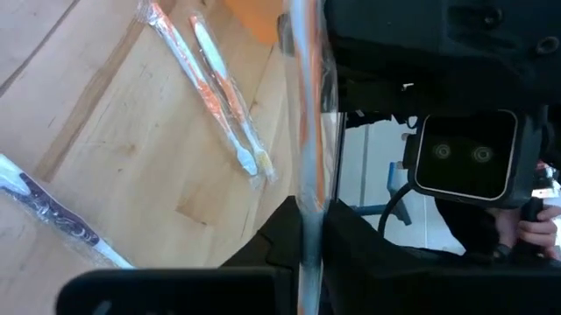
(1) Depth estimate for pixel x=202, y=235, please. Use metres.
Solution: 0.254 m
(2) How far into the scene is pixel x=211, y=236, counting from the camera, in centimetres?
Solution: 26.1 cm
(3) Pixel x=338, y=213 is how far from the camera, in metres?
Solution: 0.090 m
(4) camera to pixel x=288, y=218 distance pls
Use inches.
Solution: 3.4 in
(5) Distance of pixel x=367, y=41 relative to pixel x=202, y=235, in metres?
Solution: 0.227 m
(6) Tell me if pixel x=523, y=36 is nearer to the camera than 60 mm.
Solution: no
